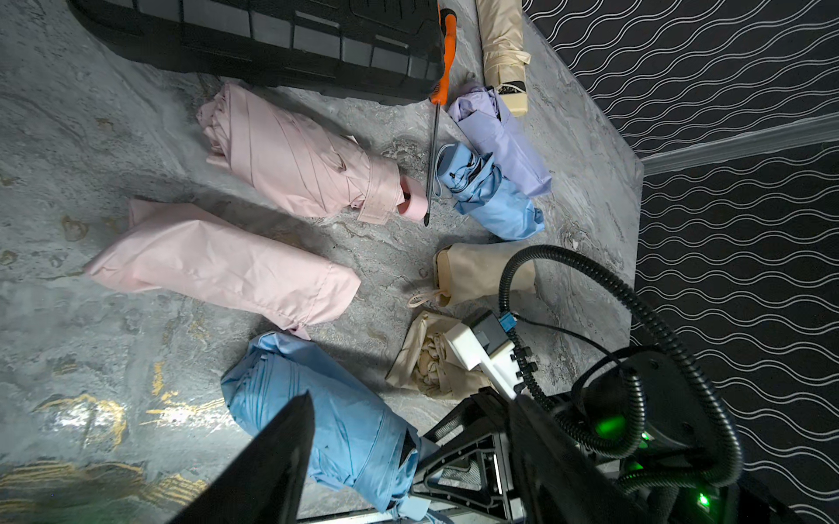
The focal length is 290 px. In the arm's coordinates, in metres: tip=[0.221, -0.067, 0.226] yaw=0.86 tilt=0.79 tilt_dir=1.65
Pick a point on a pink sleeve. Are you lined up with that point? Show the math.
Pink sleeve: pixel (217, 267)
Going straight down, the gripper lands at: (286, 326)
Offset right in the picture ≈ -0.049 m
Offset up in the picture ≈ 0.045 m
Picture right, in the arm's axes = (cos(yaw), sin(yaw)) = (cos(0.86), sin(0.86)) = (0.652, 0.758)
Picture up, in the arm's axes = (-sin(yaw), cos(yaw)) = (-0.758, 0.652)
Move = offset right · picture right + offset up · picture up = -0.049 · (0.652, 0.758) + 0.045 · (-0.758, 0.652) = (-0.066, -0.008) m
Goal = tip + move = (0.221, -0.067) + (-0.066, -0.008) = (0.155, -0.075) m
Length of the move = √((-0.066)² + (-0.008)²) = 0.066 m
Lined up (within 0.02 m)? 0.066 ≥ 0.02, so no
